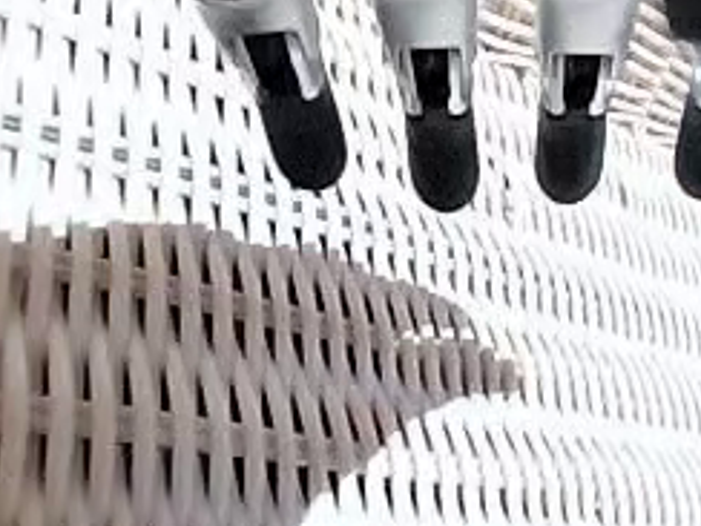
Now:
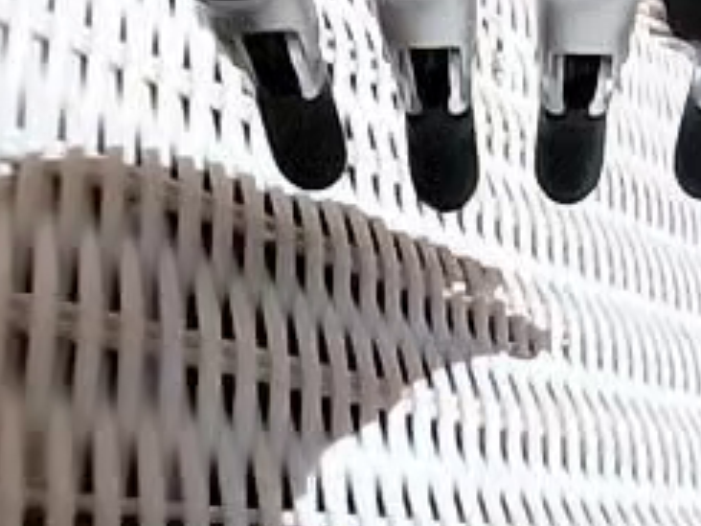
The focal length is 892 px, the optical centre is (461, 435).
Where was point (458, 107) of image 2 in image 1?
on the gripper
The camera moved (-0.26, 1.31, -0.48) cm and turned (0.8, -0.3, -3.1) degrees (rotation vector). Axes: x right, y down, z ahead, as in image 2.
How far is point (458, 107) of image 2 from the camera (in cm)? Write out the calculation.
Same point in image 1: it moves with the camera, so can't triangulate
Depth ≈ 13.9 cm
